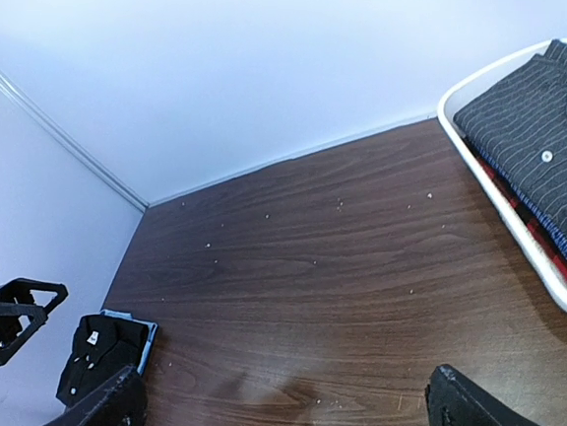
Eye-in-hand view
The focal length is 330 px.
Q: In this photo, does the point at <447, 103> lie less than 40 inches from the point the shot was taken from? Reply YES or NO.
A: YES
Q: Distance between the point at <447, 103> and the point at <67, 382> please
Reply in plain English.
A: My estimate is 33 inches.
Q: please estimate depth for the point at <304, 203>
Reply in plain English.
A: 22 inches or so.
